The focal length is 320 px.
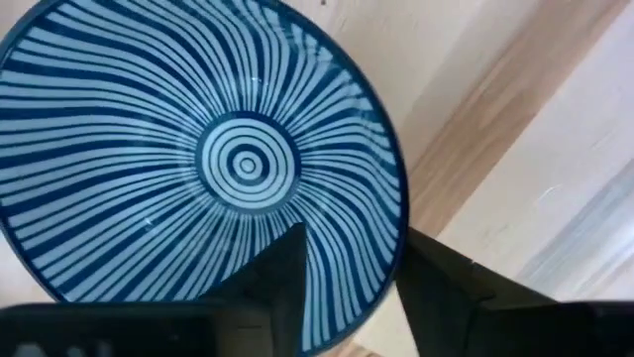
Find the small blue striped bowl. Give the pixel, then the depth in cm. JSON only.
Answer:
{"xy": [198, 149], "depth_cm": 13.3}

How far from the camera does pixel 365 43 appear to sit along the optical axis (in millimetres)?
113

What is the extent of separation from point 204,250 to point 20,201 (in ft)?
0.208

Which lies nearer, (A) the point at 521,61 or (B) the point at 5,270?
(A) the point at 521,61

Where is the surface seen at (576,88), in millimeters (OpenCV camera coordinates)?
(88, -32, 109)

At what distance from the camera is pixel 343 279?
10.7cm

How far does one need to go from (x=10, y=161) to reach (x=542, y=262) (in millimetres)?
200

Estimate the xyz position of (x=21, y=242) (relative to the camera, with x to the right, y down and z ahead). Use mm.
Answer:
(-102, 21, 108)

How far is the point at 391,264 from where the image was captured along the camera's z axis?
0.095 metres

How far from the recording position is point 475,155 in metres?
0.121

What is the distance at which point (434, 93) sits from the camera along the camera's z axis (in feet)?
0.380

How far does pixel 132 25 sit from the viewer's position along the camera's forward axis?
10.2 cm

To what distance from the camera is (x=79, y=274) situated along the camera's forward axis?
0.113 m

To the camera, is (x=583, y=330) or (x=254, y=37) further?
(x=254, y=37)

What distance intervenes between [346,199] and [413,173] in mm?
31

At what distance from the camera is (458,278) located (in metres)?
0.066

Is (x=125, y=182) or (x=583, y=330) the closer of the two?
(x=583, y=330)

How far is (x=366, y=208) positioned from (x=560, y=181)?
7.7 cm
